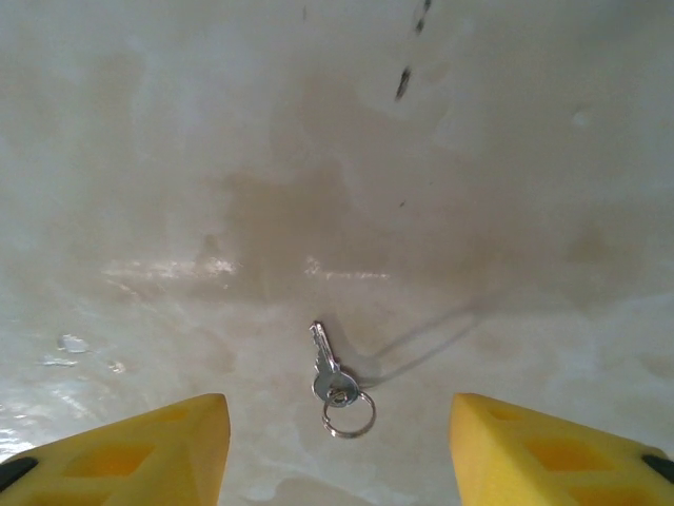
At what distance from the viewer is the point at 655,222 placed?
3.94 inches

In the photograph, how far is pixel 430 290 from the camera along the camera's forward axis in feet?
0.366

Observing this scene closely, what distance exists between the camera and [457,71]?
0.290 ft

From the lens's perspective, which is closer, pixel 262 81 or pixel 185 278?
pixel 262 81

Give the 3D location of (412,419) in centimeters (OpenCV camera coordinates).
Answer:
(2.4, 5.1, 13.1)

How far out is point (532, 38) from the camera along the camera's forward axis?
0.085 meters

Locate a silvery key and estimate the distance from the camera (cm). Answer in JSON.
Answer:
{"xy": [330, 369], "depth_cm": 12.4}

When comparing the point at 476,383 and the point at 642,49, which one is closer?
the point at 642,49

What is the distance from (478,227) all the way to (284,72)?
2.31 inches

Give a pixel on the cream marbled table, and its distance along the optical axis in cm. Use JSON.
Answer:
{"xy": [316, 157], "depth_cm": 9.8}

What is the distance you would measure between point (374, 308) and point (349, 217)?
0.089 feet

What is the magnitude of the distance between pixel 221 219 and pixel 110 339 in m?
0.056

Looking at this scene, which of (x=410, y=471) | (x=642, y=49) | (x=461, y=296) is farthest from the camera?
(x=410, y=471)

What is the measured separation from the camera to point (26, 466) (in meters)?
0.062

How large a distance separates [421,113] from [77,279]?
10.3 cm

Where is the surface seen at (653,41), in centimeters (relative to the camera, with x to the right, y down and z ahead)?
(6.5, -4.4, 8.4)

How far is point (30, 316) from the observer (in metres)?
0.123

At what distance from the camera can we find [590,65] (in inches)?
3.41

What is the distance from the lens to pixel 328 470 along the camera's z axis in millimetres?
144
